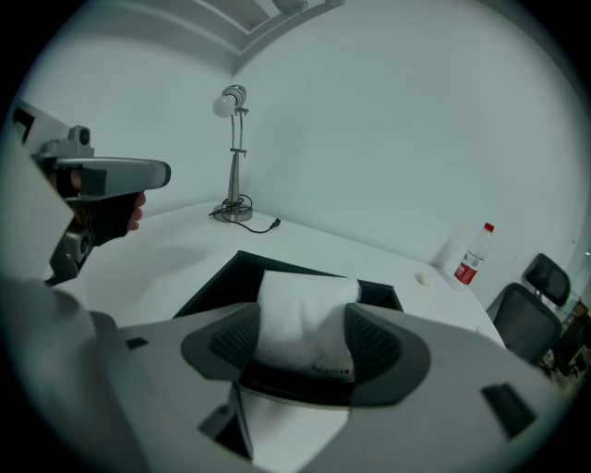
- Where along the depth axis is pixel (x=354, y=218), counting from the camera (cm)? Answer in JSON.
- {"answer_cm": 48.1}
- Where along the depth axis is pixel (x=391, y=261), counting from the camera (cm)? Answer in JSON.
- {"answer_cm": 39.1}
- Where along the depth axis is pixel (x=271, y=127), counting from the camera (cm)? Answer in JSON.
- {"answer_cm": 48.5}
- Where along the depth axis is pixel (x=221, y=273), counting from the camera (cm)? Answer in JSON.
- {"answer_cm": 13.5}
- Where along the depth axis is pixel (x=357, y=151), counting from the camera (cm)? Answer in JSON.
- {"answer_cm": 40.2}
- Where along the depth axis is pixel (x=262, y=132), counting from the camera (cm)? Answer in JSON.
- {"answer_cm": 50.6}
